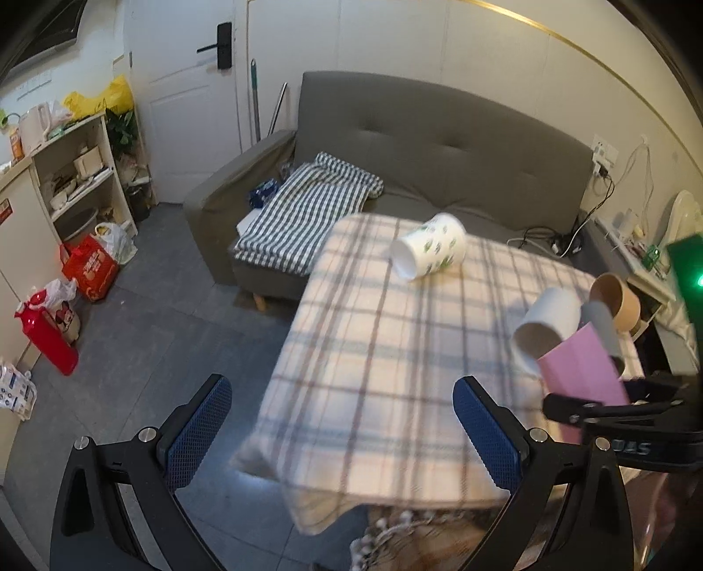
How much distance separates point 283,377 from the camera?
235 millimetres

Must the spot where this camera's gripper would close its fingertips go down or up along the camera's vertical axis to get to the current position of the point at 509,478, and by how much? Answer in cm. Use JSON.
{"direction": "down", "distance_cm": 1.8}

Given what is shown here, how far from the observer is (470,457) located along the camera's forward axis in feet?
0.618

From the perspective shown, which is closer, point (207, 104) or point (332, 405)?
point (332, 405)

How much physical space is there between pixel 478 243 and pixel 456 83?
77.2 centimetres

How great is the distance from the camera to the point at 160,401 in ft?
2.210

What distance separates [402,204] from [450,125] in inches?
13.65

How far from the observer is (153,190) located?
4.647ft

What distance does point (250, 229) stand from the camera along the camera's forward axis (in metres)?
0.695

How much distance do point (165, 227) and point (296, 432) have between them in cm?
158.1

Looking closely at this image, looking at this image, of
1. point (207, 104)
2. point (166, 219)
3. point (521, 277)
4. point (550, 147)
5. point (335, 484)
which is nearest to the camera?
point (335, 484)

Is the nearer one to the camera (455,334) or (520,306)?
(455,334)

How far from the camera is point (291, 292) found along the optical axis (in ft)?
2.443

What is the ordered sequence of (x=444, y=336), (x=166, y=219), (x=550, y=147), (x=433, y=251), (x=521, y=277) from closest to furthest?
1. (x=444, y=336)
2. (x=433, y=251)
3. (x=521, y=277)
4. (x=550, y=147)
5. (x=166, y=219)

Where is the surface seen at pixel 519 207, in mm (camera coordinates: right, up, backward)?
(670, 353, -814)

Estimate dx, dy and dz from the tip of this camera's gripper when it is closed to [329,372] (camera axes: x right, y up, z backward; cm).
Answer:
(-1.1, -3.1, -11.2)

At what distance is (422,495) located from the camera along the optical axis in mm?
167

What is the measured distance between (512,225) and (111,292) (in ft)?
5.853

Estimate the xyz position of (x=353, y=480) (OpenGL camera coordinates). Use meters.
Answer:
(0.009, -0.139, -0.177)

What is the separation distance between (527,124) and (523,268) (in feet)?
2.320

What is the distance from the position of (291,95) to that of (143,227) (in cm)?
119.9

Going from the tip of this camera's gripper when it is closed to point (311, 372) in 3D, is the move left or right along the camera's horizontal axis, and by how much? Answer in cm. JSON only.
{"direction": "left", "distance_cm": 2.8}

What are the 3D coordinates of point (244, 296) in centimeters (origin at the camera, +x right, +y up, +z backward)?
(-36.5, 1.9, -97.9)

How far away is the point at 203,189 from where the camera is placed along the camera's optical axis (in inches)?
25.25

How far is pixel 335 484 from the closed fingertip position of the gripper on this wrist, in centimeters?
11.5

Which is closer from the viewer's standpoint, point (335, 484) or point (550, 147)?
point (335, 484)

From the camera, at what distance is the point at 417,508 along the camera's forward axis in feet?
0.542
